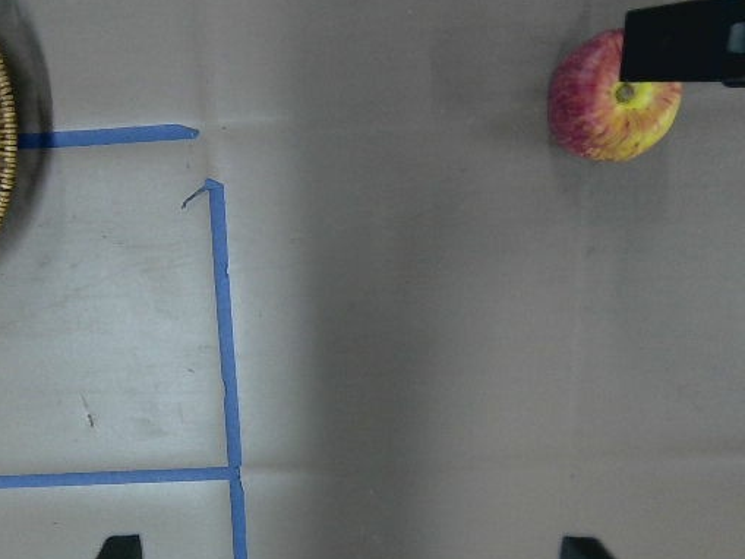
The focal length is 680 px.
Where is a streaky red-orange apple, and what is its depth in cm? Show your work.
Location: (606, 119)
Opposite edges: (562, 61), (653, 143)
Size in the image = √((653 − 562)² + (143 − 61)²) = 122 px
Real size ≈ 6.6 cm
Depth = focal length × real size / size in the image = 680 × 6.6 / 122 = 36.8 cm
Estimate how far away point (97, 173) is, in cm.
43.9
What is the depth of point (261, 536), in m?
0.492
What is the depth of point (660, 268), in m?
0.442
